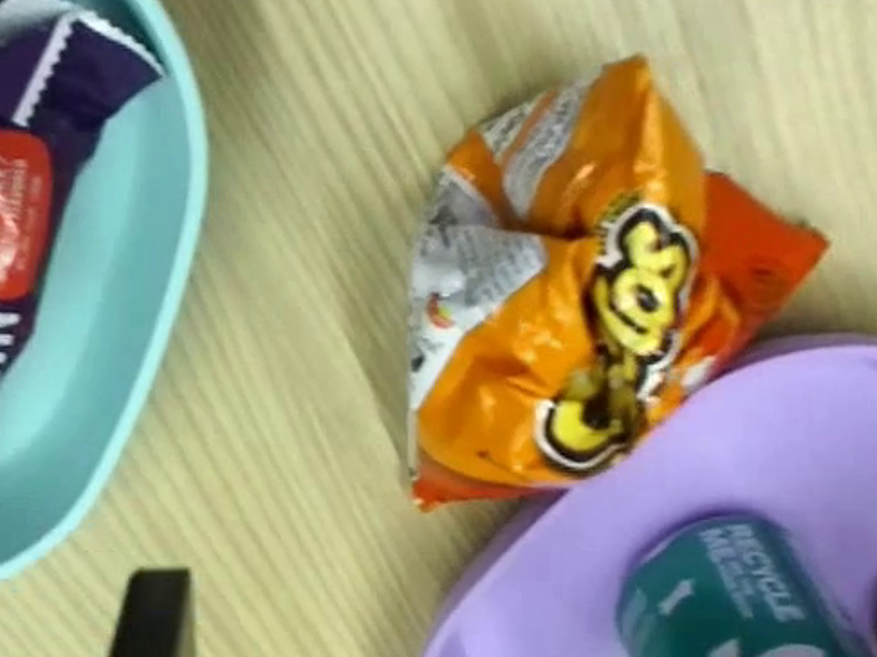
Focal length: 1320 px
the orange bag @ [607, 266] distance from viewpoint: 26.9 centimeters
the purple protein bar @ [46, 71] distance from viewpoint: 27.5 centimeters
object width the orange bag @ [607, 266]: 9.0 centimeters
